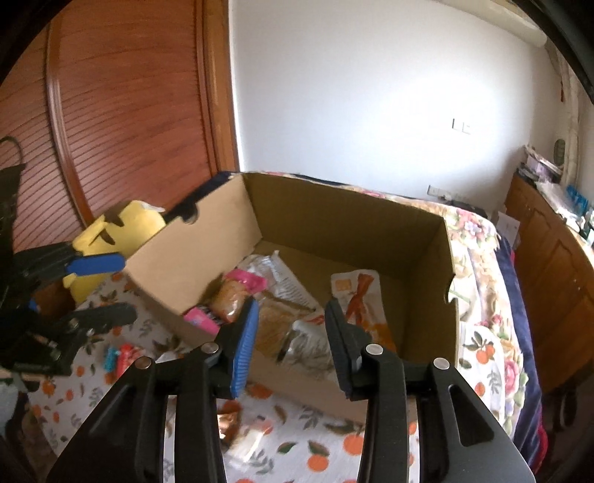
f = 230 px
Operator: Please tell me the depth of the surface at (257, 357) as seen from the camera. Report lengths in cm. Digits only.
Robot: 13.0
Operator: Please tell me the depth of the surface at (287, 134) as seen from the camera. Report lengths in cm. Digits only.
Robot: 184.4
Operator: Please tell me the depth of the surface at (280, 158) as seen from the camera. Report lengths in cm. Digits only.
Robot: 201.6
Operator: Please tell me the depth of the surface at (312, 214) as seen from the camera. Report lengths in cm. Digits only.
Robot: 32.9
Operator: Please tell me the depth of the surface at (169, 256) as seen from the camera. Report lengths in cm. Digits only.
Robot: 24.2
Operator: Please tell me the depth of the surface at (250, 114) as seen from the camera. Report lengths in cm. Digits only.
Robot: 183.9
Operator: Estimate depth: the surface at (274, 409). Report lengths in cm. Digits only.
Robot: 19.3
